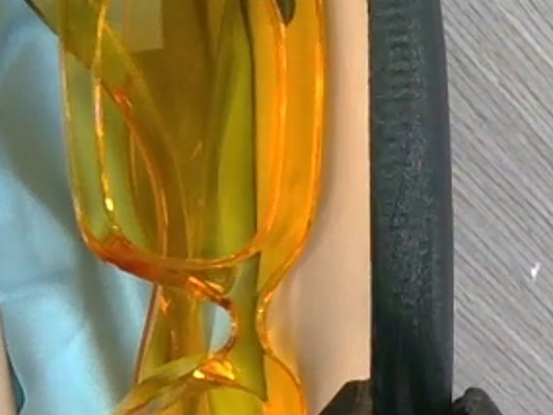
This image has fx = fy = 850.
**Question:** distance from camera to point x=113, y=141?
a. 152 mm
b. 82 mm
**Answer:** a.

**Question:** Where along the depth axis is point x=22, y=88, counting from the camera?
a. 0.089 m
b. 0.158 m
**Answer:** b.

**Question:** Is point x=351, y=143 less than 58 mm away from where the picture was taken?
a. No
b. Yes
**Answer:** a.

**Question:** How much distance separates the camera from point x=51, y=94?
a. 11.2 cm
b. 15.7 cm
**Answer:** b.

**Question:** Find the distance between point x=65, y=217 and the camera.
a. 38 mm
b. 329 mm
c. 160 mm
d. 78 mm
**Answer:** c.

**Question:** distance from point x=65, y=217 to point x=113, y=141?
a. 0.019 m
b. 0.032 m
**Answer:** a.

